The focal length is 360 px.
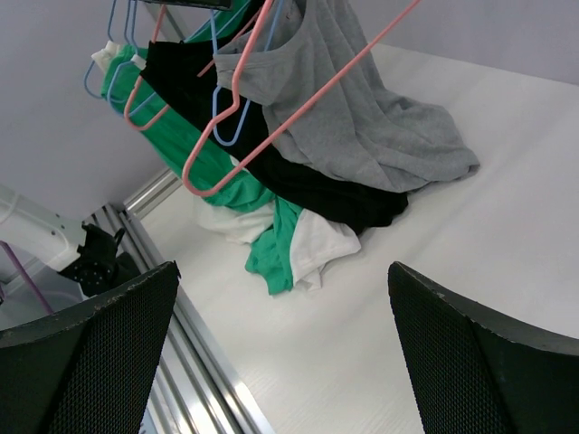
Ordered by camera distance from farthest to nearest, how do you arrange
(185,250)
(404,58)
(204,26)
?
1. (404,58)
2. (185,250)
3. (204,26)

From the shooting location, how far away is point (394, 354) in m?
0.43

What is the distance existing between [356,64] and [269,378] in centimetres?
47.6

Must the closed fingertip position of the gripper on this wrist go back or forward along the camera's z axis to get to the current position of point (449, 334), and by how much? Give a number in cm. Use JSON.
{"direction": "back", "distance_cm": 5.6}

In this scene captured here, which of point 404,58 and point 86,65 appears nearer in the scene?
point 86,65

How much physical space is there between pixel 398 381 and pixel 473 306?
0.36 metres

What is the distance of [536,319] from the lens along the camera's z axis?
40.1 centimetres

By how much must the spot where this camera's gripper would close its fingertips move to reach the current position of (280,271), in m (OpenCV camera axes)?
(-0.010, 0.057, 0.384)

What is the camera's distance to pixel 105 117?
2.474 ft

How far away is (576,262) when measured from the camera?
0.42m

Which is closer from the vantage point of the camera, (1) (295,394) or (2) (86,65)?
(1) (295,394)

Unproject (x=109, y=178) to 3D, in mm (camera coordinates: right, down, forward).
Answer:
(-423, -98, 830)

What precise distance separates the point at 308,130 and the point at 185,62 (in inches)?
7.45

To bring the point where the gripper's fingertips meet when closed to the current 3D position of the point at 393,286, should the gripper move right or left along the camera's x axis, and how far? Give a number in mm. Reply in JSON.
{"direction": "right", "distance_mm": 45}

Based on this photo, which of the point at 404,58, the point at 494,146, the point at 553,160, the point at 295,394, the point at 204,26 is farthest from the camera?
the point at 404,58

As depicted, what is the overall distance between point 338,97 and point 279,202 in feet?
0.60

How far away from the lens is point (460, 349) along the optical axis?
8.7 cm

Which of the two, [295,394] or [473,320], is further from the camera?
[295,394]

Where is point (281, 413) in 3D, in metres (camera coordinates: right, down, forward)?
(-0.009, 0.241, 0.437)

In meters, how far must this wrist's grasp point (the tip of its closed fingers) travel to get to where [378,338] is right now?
0.35

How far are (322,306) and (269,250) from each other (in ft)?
0.40

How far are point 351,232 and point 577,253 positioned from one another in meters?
0.28

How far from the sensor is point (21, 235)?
18.75 inches

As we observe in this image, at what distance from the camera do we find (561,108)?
22.12 inches

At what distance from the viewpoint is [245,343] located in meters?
0.51

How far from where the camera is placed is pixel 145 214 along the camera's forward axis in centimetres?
77.8

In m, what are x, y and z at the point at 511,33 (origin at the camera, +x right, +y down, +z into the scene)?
(0.382, -0.320, 0.602)
